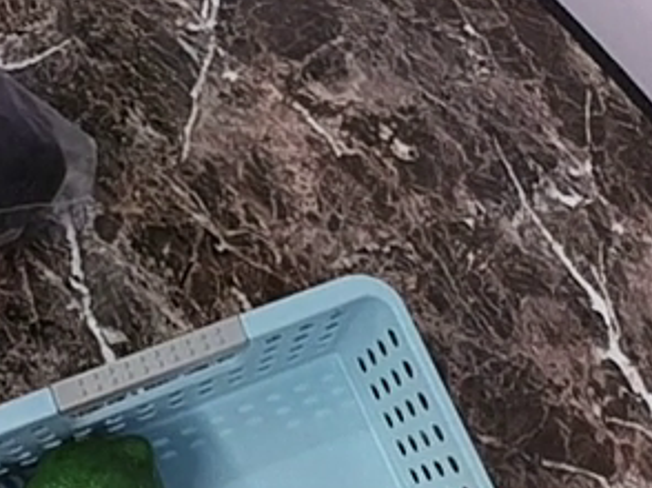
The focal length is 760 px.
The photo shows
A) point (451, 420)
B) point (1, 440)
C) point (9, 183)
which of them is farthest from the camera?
point (9, 183)

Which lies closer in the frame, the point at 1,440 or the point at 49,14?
the point at 1,440

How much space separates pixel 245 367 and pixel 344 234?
0.11 metres

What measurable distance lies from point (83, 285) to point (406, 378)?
171 mm

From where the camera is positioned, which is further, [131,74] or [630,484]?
[131,74]

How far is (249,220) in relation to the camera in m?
0.40

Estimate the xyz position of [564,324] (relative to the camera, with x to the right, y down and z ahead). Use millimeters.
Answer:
(136, 46, 418)

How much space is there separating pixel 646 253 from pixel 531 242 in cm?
8.2

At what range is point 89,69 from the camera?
421mm

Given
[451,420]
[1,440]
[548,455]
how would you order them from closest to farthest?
[1,440] → [451,420] → [548,455]

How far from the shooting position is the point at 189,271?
387mm

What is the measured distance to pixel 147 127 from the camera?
41.3 cm

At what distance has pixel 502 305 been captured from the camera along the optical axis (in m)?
0.41

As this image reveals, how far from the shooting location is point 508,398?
39.6 centimetres

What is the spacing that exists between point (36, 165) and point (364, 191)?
18.0cm

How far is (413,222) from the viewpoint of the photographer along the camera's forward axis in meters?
0.42

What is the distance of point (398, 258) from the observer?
413mm

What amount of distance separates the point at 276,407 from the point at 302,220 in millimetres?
103

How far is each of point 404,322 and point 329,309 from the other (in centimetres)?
3.2

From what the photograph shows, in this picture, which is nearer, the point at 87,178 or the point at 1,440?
the point at 1,440

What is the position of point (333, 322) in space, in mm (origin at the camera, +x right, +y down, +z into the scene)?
(3, 35, 333)

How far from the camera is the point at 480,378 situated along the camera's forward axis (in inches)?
15.62

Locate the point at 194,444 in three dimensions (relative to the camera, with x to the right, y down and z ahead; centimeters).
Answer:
(-6.3, 9.6, 35.2)
